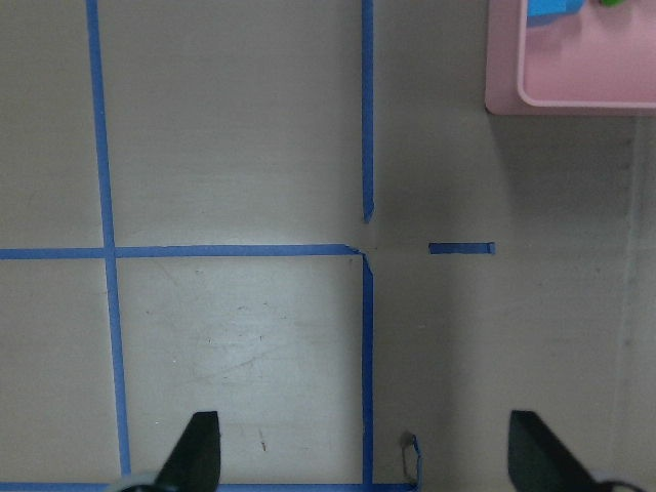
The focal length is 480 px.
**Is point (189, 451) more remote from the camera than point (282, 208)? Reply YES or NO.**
NO

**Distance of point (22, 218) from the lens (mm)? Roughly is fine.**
439 mm

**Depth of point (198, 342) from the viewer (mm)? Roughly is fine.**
453 mm

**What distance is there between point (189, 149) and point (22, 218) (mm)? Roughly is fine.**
171 mm

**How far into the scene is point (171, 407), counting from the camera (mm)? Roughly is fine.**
463 mm

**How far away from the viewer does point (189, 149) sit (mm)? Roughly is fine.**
429 mm

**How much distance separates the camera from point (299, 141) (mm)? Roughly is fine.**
426 mm

